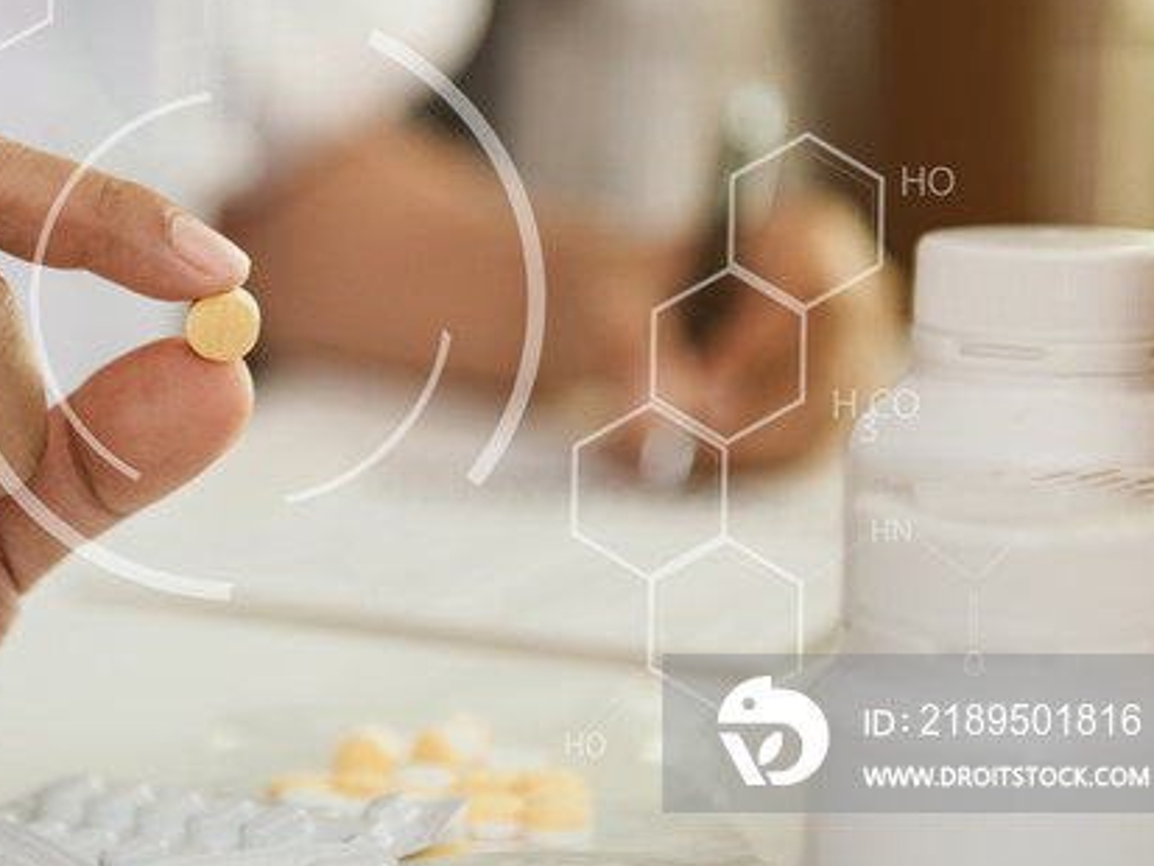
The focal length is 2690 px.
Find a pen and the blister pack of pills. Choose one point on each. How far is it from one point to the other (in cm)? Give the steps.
Pen: pixel (719, 250), depth ≈ 71.7 cm
Blister pack of pills: pixel (210, 828), depth ≈ 39.7 cm
Difference across the image ≈ 16.4 cm
Depth difference = 71.7 - 39.7 = 32.0 cm
Straight-line distance = sqrt(difference across the image^2 + depth difference^2) = sqrt(16.4^2 + 32.0^2) = 36.0 cm
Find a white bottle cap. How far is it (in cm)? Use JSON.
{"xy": [1054, 297], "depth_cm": 32.8}
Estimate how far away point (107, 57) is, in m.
0.457
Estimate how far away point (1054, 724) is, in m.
0.319
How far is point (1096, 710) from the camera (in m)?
0.322
